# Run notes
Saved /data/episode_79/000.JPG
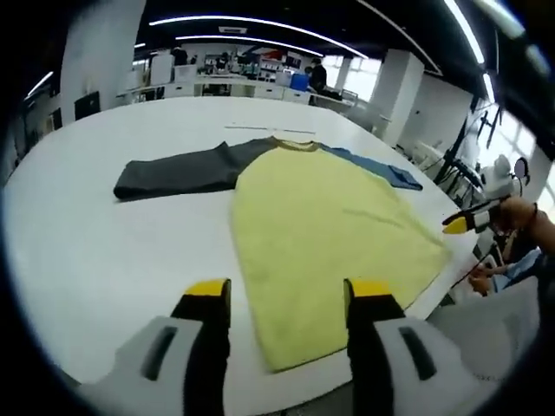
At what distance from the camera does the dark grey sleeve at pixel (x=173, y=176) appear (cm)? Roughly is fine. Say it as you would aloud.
Twenty-five centimetres.
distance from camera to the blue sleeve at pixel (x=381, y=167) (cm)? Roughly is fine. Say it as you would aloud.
Forty-eight centimetres.
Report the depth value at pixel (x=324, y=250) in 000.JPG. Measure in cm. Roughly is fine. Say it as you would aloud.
Twenty-one centimetres.
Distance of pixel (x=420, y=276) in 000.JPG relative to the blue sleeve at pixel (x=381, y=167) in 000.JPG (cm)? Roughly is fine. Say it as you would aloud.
Thirty-six centimetres.
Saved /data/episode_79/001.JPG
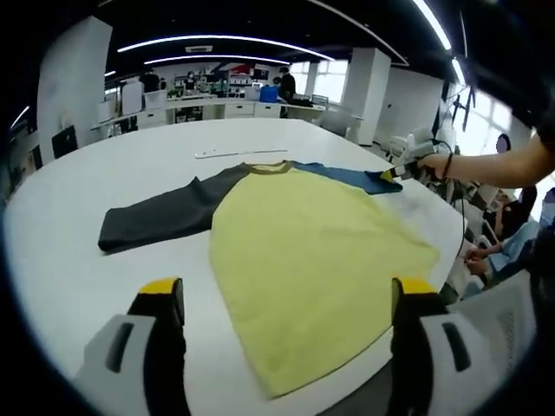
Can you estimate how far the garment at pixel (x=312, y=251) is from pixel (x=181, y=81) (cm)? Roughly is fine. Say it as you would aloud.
Six hundred fifty-seven centimetres.
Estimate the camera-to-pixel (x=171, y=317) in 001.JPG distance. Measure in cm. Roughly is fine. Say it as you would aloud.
Six centimetres.
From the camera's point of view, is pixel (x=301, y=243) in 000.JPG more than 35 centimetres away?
Nope.
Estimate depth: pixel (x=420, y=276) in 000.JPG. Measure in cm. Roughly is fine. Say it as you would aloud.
Twenty centimetres.
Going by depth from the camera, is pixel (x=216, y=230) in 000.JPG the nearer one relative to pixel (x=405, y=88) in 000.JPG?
Yep.
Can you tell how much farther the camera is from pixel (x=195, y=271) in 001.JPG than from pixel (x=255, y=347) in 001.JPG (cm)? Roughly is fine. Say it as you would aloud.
Six centimetres.
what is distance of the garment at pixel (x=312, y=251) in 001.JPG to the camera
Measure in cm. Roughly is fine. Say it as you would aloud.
Twenty-four centimetres.
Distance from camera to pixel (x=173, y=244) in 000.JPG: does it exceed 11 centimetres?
Yep.
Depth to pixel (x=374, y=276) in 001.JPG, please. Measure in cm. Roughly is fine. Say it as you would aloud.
Twenty-two centimetres.
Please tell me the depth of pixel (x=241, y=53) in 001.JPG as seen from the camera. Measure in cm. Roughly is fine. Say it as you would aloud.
Four hundred sixty centimetres.
